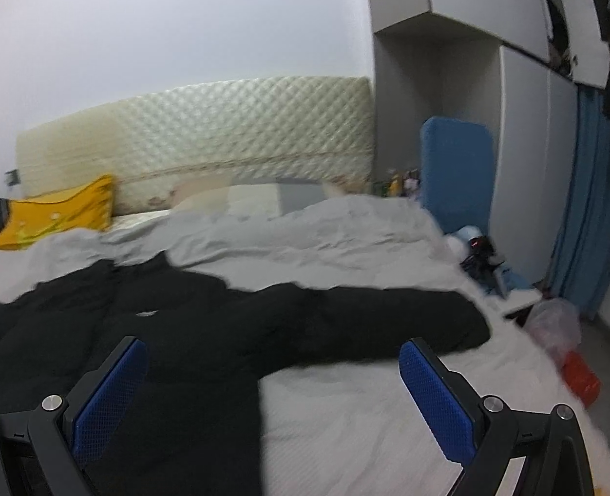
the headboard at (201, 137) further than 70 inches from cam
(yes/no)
no
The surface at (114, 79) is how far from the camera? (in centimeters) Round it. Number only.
100
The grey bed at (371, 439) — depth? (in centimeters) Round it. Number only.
32
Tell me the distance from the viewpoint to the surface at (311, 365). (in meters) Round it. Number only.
0.44
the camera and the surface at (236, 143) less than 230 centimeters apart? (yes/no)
yes
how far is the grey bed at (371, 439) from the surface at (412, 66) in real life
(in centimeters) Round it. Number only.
148
